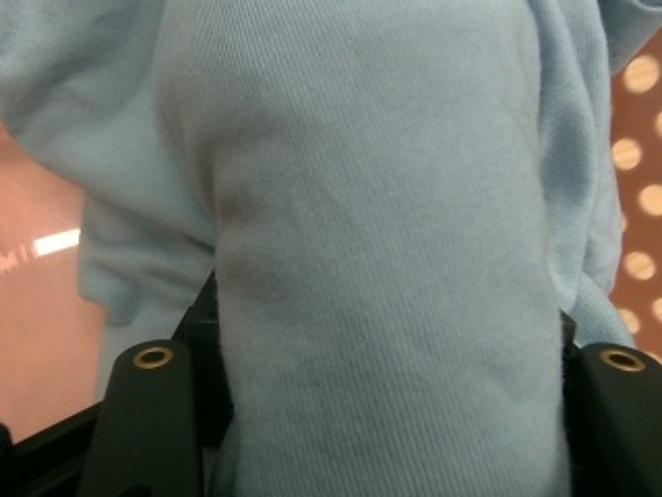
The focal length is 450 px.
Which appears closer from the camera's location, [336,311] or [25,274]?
[336,311]

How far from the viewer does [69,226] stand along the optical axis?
0.155m

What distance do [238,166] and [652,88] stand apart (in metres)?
0.113

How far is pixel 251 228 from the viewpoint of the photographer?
6.4 cm

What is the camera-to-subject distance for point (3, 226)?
152mm

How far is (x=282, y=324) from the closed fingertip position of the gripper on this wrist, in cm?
5.5

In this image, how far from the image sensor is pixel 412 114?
0.060 meters

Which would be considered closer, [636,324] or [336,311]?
[336,311]

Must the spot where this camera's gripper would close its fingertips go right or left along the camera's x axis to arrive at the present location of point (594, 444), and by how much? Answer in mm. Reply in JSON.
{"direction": "right", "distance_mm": 31}

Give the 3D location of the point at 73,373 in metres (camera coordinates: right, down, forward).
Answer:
(-0.082, 0.040, 0.140)

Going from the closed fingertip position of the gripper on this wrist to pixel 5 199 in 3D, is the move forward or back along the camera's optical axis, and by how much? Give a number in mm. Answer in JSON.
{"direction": "forward", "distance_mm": 41}

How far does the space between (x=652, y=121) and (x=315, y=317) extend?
4.49 inches

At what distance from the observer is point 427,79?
0.202 ft

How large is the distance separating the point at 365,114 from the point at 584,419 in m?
0.054

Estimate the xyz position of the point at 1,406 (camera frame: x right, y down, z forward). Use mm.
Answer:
(-102, 49, 135)

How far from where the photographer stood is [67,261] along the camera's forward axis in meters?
0.151

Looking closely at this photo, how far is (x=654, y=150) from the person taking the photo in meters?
0.121

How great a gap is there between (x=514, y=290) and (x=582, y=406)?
0.91 inches

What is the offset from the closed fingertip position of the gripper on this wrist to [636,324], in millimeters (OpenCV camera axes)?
(88, 16, 27)

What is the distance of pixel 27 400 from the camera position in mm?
136

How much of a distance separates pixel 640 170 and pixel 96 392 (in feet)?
0.560

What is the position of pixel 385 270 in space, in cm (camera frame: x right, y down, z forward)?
(0.7, 0.3, 5.7)

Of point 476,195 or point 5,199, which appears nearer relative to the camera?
point 476,195

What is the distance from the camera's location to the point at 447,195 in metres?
0.060

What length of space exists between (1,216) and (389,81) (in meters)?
0.154
